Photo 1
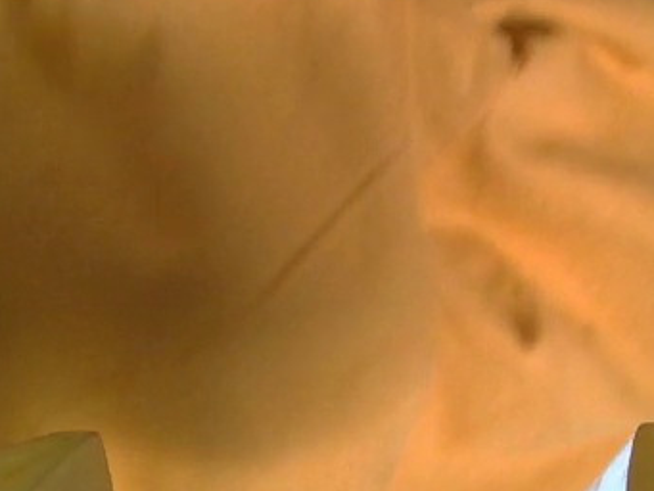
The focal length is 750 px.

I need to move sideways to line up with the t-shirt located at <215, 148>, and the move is 1.2 inches to the left.
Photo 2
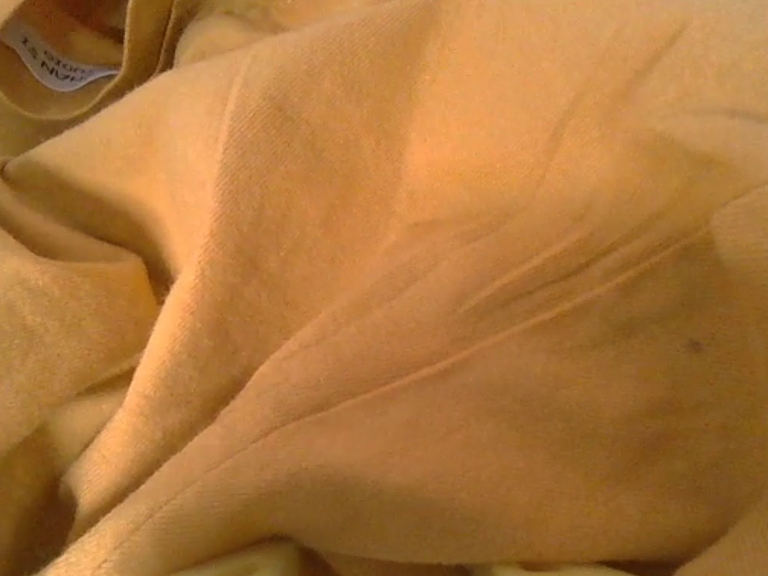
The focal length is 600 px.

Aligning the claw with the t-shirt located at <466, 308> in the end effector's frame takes 0.4 inches to the right and 1.7 inches up.
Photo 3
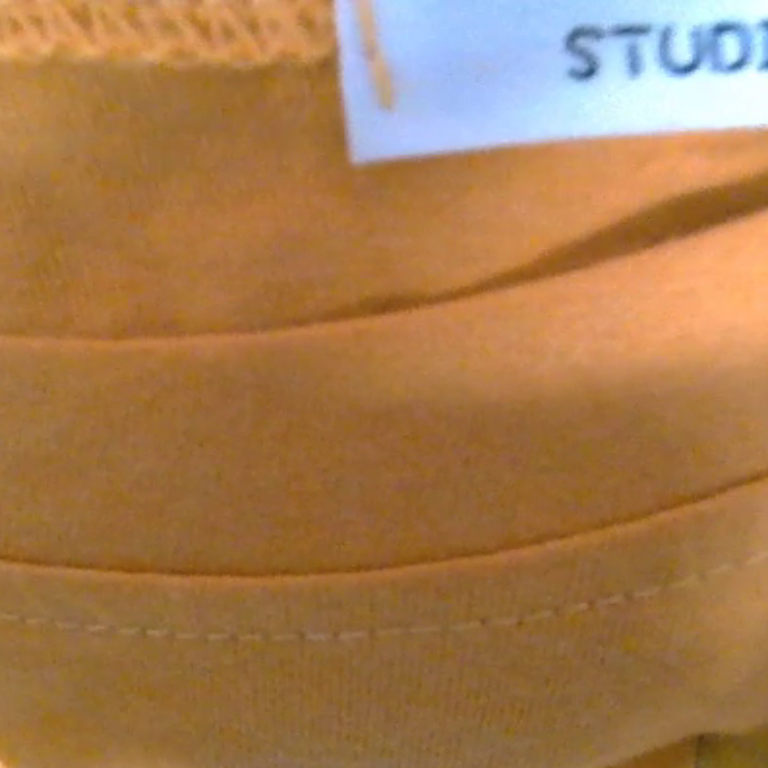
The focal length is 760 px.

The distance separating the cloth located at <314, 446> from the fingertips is 1.9 inches.
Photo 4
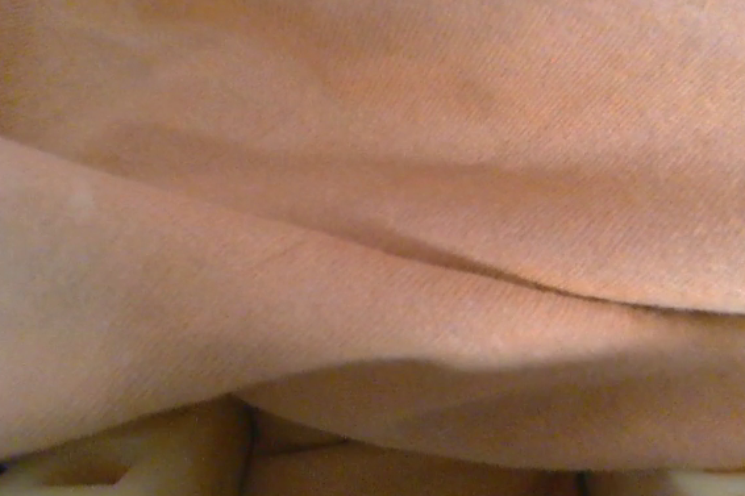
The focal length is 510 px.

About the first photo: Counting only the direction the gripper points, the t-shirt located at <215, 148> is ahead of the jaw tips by 2.6 inches.
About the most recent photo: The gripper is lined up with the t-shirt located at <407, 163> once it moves 0.0 inches to the left and 1.9 inches up.
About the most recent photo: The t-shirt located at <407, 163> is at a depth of 2.8 inches.
